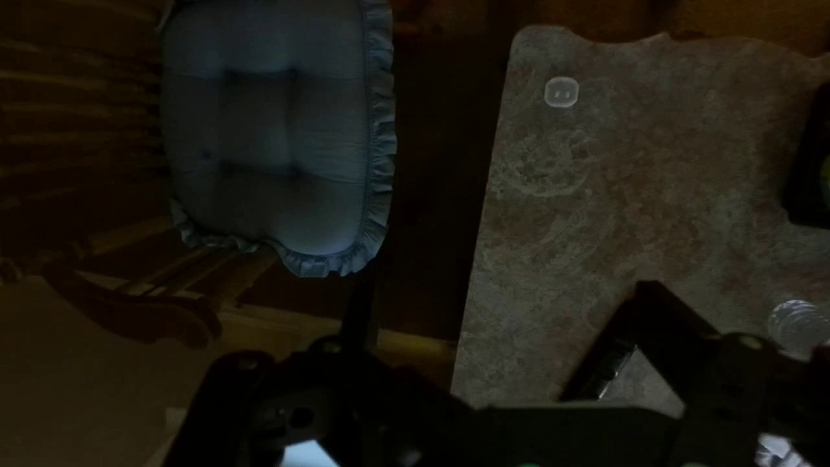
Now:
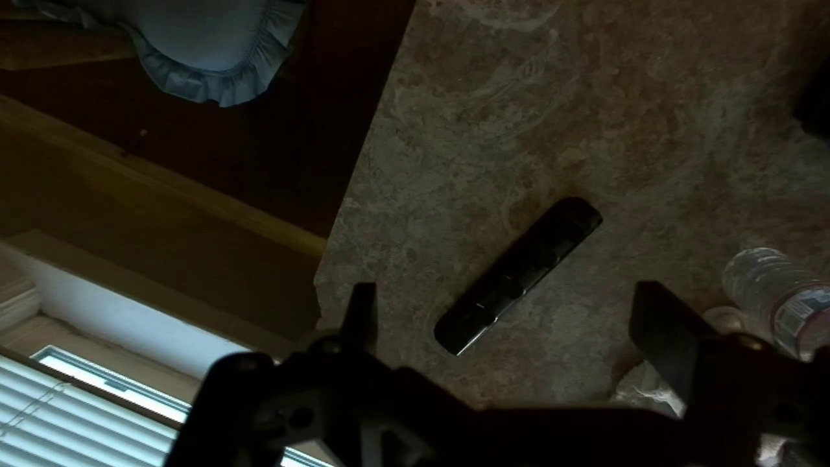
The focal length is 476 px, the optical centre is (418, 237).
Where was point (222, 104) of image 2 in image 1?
[342, 273]
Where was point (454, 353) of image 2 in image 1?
hidden
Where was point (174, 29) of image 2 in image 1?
[301, 233]
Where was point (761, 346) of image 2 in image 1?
on the gripper
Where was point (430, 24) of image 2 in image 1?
[498, 205]
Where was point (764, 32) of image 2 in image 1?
[740, 158]
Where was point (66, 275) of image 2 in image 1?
hidden
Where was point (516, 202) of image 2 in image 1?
[591, 307]
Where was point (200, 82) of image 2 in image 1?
[324, 262]
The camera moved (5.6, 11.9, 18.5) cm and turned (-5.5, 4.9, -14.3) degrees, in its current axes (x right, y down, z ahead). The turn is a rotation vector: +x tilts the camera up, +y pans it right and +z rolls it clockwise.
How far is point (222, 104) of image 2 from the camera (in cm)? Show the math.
Match in image 1: (342, 273)
Lens distortion: small
Without the rotation = (342, 273) rotated by (5.5, -4.9, 14.3) degrees = (299, 203)
Parallax in y = 203 - 104 = 99 px
Pixels from centre = 203 - 237 = -34 px
Depth = (focal length * move down - pixels from centre * move ahead) / parallax = (476 * 11.9 - (-34) * 18.5) / 99 = (5664.4 - (-629)) / 99 = 6293.4 / 99 = 63.6 cm
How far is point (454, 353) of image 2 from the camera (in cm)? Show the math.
Match in image 1: hidden, so can't triangulate
Estimated depth ~ 54.3 cm
